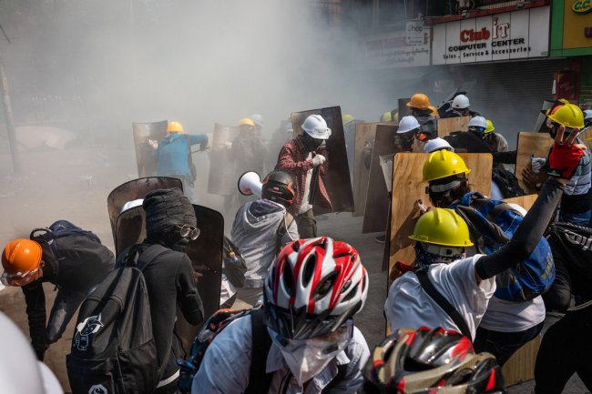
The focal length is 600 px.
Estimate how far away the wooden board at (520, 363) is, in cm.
378.9
